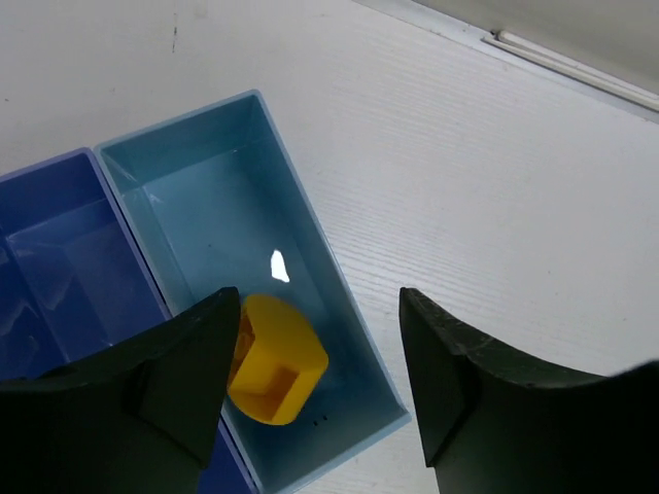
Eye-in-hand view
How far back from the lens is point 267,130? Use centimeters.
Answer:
18.6
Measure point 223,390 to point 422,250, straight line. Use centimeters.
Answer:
17.4
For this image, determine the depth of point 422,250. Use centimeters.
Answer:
27.0
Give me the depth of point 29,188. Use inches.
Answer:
6.7
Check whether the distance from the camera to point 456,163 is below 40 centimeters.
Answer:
Yes.
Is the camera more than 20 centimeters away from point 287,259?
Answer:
Yes.
